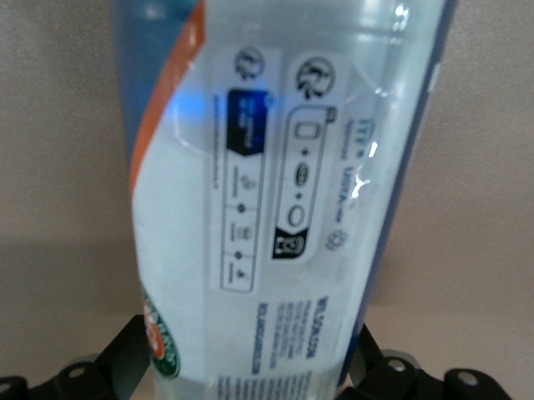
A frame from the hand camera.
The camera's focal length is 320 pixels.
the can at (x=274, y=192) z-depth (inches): 2.8
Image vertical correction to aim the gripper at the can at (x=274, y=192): up
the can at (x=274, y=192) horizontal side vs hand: right
